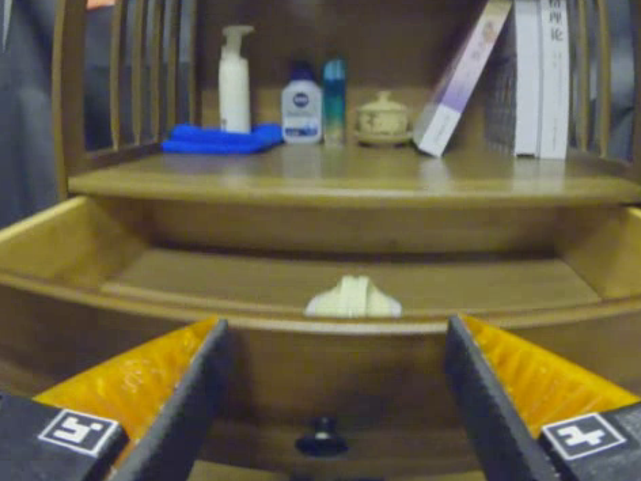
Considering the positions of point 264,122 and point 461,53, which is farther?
point 264,122

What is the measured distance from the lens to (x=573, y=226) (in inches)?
16.03

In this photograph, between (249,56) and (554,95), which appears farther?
(249,56)

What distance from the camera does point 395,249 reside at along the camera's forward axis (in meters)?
0.478

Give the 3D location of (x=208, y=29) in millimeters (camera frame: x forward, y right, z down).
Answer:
(612, -190, -380)

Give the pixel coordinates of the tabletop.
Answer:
[357,175]

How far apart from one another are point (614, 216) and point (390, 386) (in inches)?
11.34

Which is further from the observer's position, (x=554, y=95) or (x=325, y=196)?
(x=554, y=95)

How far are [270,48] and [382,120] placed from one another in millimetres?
230

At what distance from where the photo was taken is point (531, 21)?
411mm

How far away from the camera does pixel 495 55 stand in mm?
511

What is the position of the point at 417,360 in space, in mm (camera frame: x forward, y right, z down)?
(164, 36, 56)

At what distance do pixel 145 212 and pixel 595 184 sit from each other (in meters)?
0.469

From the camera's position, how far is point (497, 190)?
325 mm

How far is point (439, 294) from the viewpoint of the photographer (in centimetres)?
39.2

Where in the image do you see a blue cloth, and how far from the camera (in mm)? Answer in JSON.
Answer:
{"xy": [219, 139], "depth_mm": 535}

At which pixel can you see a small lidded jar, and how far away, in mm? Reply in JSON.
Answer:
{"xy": [383, 118], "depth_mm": 564}

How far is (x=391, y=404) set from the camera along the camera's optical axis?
0.572 feet

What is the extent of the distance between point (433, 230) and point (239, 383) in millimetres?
335

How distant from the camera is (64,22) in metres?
0.308

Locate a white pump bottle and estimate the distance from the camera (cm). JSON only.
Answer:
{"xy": [235, 79], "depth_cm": 56.9}
